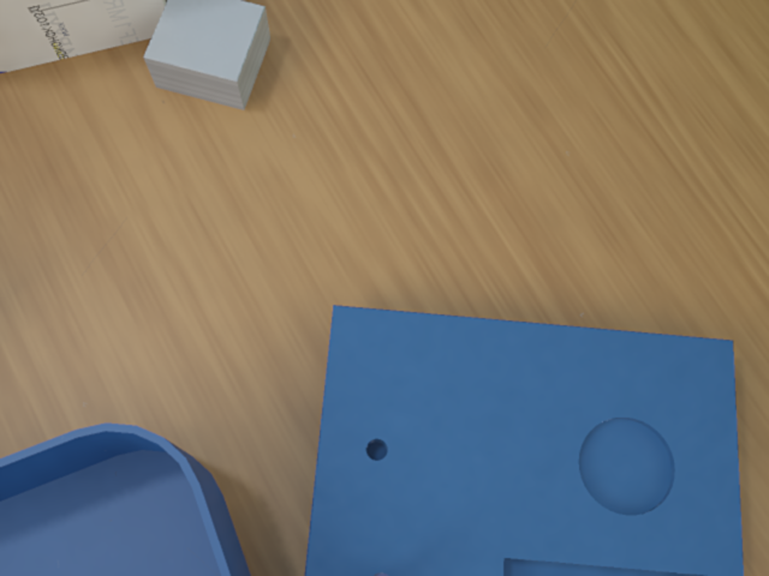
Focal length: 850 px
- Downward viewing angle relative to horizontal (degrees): 72°
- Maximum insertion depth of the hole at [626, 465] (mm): 3mm
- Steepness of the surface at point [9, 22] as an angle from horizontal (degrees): 90°
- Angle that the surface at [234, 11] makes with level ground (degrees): 0°
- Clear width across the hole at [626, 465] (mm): 32mm
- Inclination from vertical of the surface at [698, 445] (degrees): 90°
